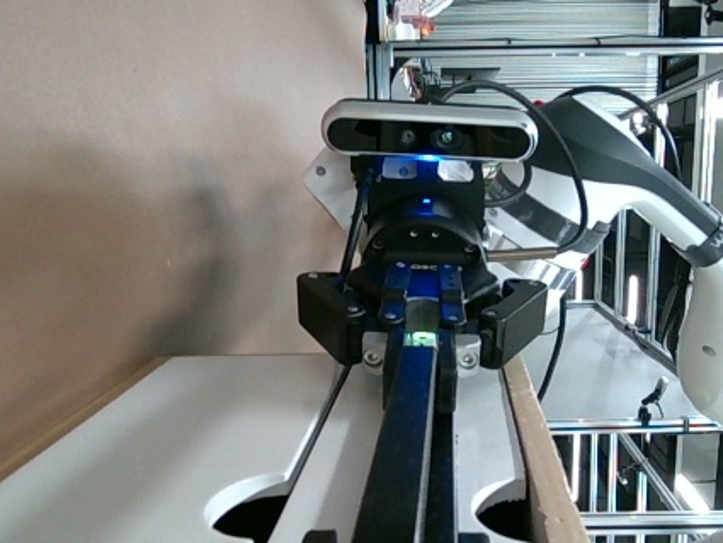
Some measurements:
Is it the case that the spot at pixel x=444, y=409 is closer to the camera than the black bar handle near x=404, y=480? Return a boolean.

false

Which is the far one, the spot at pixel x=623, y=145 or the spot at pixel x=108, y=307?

the spot at pixel x=623, y=145

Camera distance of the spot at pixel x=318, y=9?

about 911 mm

